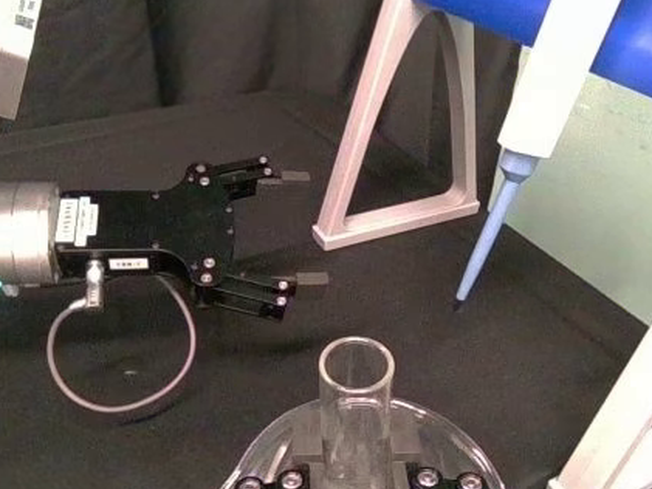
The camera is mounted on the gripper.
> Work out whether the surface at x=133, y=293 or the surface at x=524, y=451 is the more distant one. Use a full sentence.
Comparing how far the surface at x=133, y=293 and the surface at x=524, y=451 are from the camera, the farther is the surface at x=133, y=293.
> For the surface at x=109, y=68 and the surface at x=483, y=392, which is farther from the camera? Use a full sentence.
Measured from the camera, the farther of the surface at x=109, y=68 and the surface at x=483, y=392 is the surface at x=109, y=68.
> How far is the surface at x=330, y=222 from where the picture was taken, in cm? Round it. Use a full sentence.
Looking through the camera, the surface at x=330, y=222 is about 53 centimeters away.
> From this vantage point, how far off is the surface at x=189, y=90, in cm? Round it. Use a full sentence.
The surface at x=189, y=90 sits 78 centimeters from the camera.
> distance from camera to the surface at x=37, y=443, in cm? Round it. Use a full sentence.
From the viewpoint of this photo, the surface at x=37, y=443 is 36 centimeters away.
